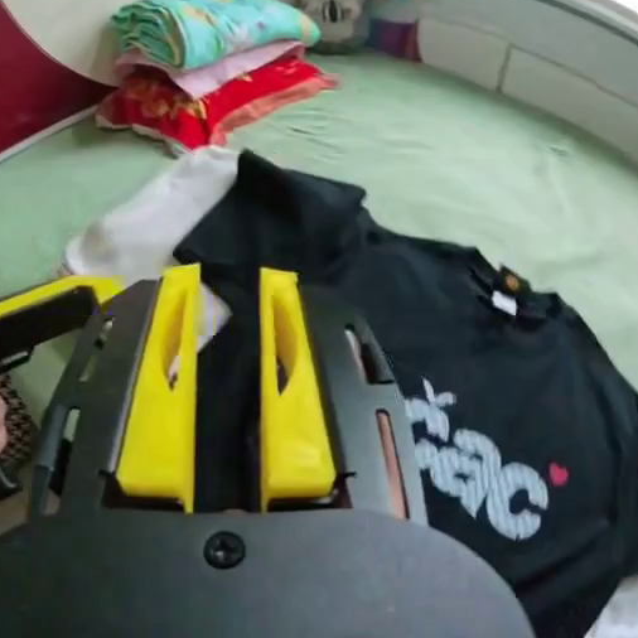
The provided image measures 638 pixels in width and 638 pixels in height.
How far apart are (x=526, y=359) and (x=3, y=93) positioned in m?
1.17

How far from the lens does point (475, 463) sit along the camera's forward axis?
37.1 centimetres

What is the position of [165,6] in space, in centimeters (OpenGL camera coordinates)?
(-30.9, 70.7, -54.4)

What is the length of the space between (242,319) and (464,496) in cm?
31.7

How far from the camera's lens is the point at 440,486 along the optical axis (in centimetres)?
35.7

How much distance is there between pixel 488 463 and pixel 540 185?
694 millimetres

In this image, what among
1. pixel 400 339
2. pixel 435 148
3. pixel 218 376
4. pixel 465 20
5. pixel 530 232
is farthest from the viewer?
pixel 465 20

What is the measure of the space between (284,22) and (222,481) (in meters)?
1.07

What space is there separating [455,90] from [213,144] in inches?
37.62

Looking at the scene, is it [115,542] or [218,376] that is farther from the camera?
[218,376]

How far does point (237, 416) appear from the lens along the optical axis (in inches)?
14.27

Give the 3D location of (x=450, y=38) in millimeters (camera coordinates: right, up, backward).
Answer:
(608, 1099, -1129)

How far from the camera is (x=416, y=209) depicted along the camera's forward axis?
619 mm

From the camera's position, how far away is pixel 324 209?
0.42m

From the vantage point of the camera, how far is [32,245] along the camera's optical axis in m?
0.47

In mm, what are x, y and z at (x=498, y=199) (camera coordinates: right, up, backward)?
(386, 234, -677)

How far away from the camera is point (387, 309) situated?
472 mm

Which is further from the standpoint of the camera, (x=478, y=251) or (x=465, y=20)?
(x=465, y=20)

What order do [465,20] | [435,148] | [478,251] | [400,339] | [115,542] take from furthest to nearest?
[465,20] > [435,148] > [478,251] > [400,339] > [115,542]

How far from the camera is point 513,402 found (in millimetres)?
414

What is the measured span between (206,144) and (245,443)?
664 millimetres

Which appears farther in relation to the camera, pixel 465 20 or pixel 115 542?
pixel 465 20

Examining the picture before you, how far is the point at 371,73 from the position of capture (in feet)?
3.64
